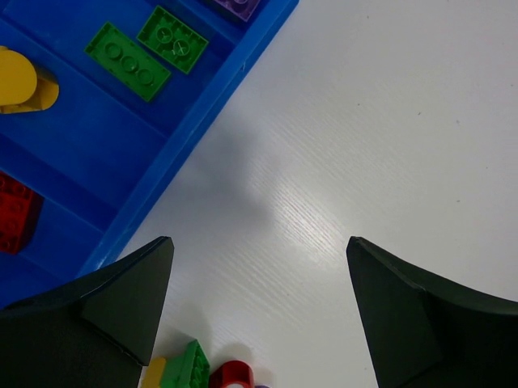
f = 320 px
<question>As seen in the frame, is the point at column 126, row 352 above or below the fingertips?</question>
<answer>below</answer>
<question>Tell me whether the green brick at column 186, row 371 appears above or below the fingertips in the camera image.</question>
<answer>below</answer>
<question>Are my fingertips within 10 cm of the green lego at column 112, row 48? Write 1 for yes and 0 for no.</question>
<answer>0</answer>
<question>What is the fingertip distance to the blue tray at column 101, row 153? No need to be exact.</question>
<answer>around 20 cm</answer>
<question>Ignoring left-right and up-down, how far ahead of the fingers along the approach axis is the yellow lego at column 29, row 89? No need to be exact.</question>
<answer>around 13 cm</answer>
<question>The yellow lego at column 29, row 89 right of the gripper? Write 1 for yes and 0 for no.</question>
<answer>0</answer>
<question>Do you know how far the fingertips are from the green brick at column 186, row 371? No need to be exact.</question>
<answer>around 18 cm</answer>
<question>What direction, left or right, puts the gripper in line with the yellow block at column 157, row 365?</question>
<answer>left</answer>
